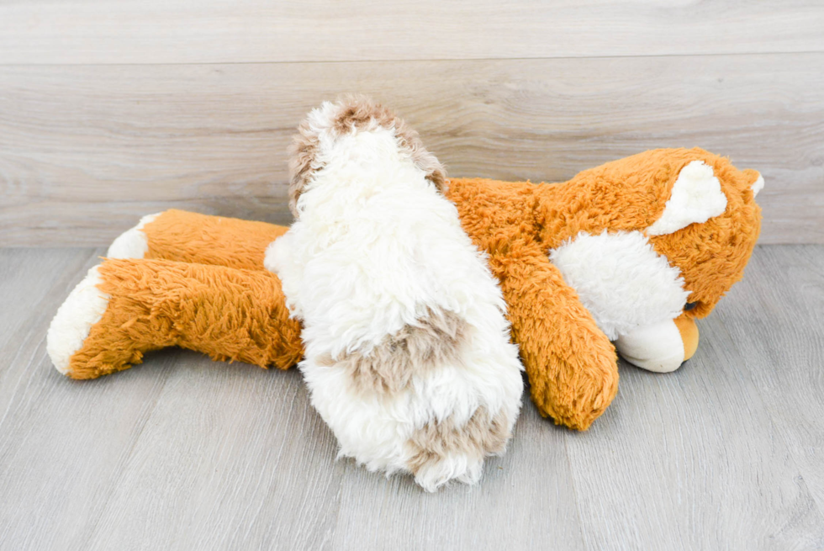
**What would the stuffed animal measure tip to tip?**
53.0 centimetres

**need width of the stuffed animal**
18.9 centimetres

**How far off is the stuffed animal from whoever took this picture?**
54.9 centimetres

